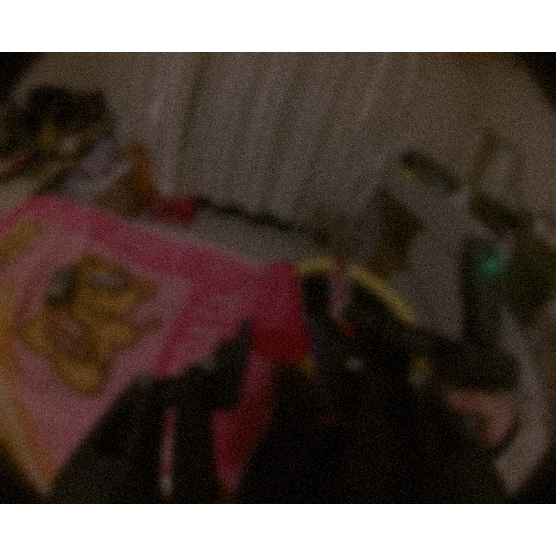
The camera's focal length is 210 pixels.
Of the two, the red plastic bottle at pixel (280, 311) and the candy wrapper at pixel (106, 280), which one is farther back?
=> The candy wrapper.
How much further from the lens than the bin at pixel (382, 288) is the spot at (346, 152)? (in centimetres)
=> 73.6 centimetres.
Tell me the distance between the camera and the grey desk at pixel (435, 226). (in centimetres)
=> 61.1 centimetres.
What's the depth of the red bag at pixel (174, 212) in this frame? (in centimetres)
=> 130.6 centimetres.
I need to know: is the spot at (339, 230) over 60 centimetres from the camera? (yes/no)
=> Yes.
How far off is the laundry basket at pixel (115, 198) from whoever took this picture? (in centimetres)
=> 97.9 centimetres.
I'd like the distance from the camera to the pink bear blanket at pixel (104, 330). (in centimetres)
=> 18.9 centimetres.
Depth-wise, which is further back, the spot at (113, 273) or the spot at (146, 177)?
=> The spot at (146, 177).
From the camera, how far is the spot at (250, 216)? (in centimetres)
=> 153.3 centimetres.
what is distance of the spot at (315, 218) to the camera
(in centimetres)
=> 138.5 centimetres.
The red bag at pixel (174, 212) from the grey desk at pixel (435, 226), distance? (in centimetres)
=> 147.9 centimetres.
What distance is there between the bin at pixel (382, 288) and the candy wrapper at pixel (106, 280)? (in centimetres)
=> 48.7 centimetres.
